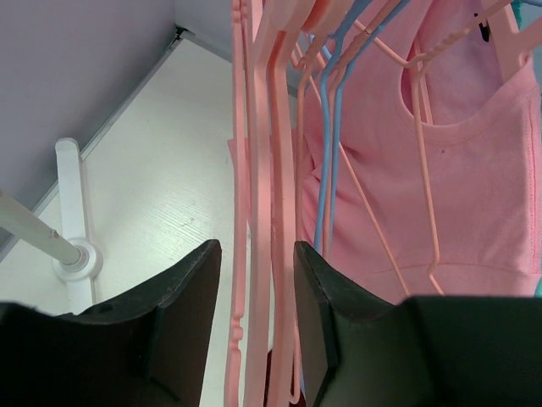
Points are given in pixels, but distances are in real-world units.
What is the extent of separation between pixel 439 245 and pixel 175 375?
265 millimetres

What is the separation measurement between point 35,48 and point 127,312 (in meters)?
0.426

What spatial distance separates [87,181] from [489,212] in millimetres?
514

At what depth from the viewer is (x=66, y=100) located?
45.2 centimetres

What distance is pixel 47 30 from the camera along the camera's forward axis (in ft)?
1.209

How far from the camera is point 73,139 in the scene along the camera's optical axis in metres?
0.500

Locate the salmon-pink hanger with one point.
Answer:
(258, 170)

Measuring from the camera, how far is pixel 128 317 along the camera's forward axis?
0.062m

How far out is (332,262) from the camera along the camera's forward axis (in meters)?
0.428

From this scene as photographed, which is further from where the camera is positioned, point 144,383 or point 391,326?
point 144,383

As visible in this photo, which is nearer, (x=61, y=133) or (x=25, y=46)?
(x=25, y=46)

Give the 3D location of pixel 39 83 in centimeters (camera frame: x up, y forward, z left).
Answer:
(15.1, 39.6, 27.7)

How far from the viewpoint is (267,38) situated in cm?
15.3

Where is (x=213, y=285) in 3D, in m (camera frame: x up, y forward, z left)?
(-0.031, 0.134, 0.022)

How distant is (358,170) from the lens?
1.538 feet

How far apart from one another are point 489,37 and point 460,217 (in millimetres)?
145

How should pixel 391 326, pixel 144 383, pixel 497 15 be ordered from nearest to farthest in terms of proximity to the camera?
pixel 391 326 → pixel 144 383 → pixel 497 15

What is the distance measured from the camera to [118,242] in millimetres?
483
